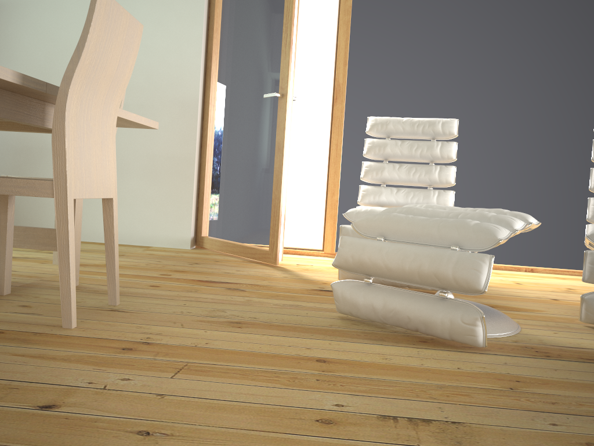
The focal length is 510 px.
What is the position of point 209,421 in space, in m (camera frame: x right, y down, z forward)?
(-0.17, 0.41, 1.00)

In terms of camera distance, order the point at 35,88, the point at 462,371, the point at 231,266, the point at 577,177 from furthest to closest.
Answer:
the point at 577,177
the point at 231,266
the point at 35,88
the point at 462,371

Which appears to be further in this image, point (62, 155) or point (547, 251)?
point (547, 251)

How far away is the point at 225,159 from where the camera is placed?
3.48 metres

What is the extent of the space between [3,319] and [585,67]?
146 inches

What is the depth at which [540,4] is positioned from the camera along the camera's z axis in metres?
3.52

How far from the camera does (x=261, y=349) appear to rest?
146cm

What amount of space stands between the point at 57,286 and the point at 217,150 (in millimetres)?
1660

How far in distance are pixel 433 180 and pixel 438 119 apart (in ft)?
1.34

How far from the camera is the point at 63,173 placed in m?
1.53

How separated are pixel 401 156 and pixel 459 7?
48.4 inches

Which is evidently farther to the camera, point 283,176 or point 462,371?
point 283,176

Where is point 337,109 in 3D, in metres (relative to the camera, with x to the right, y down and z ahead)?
(0.28, -0.69, 3.62)

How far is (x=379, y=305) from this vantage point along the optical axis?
68.6 inches

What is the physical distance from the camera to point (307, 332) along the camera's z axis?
1671mm

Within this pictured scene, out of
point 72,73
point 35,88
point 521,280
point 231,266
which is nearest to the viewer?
point 72,73

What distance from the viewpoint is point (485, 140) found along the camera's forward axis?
3.58 m

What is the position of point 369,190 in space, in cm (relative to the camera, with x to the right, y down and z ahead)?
(44, -11, 313)

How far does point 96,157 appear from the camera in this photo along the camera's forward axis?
1.71 metres

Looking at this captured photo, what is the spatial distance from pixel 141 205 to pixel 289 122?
130cm

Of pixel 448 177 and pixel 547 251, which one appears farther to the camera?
pixel 547 251

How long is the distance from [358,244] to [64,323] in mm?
981

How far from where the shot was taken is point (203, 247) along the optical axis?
11.9ft
